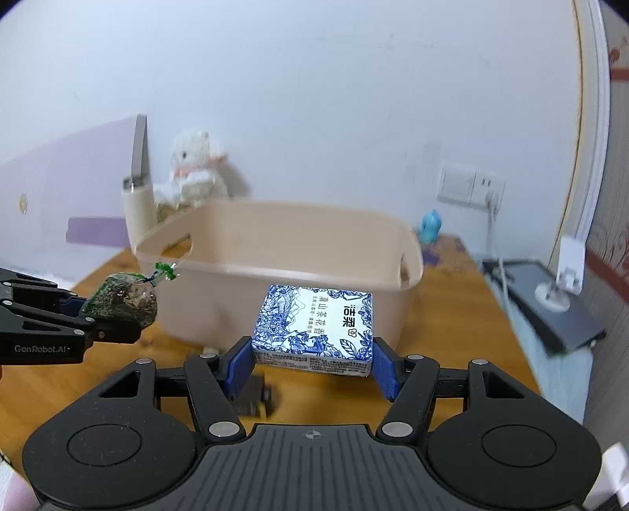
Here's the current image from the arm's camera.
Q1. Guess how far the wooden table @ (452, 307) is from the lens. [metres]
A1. 0.415 m

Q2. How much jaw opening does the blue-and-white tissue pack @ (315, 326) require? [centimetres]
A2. 5.5 cm

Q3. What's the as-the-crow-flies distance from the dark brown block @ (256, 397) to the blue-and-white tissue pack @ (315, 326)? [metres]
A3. 0.136 m

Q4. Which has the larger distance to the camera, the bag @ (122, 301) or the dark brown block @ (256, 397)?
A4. The dark brown block

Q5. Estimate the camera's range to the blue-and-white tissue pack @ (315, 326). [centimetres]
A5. 13.7 cm

